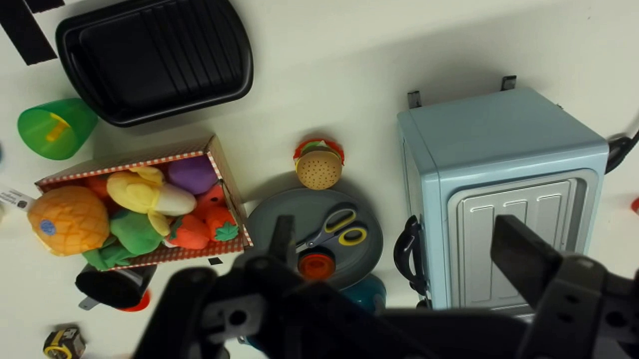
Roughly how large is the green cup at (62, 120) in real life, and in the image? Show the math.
Physical size ≈ 9.6 cm
Edge pixels: (30, 149), (83, 101)
Size in pixels = √((83 - 30)² + (149 - 101)²) = 72 px
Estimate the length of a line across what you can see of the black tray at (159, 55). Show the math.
Physical size ≈ 25.4 cm
Edge pixels: (68, 78), (246, 33)
Size in pixels = √((246 - 68)² + (78 - 33)²) = 184 px
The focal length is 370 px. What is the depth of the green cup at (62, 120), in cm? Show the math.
Depth = focal length × physical size / size in pixels = 370 × 9.6 / 72 = 49.3 cm
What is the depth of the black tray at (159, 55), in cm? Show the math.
Depth = focal length × physical size / size in pixels = 370 × 25.4 / 184 = 51.1 cm
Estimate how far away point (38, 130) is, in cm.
51.4
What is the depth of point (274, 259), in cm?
11.8
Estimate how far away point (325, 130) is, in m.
0.574
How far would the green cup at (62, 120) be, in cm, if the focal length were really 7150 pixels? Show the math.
Depth = focal length × physical size / size in pixels = 7150 × 9.6 / 72 = 953.3 cm
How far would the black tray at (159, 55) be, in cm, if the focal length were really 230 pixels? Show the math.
Depth = focal length × physical size / size in pixels = 230 × 25.4 / 184 = 31.8 cm
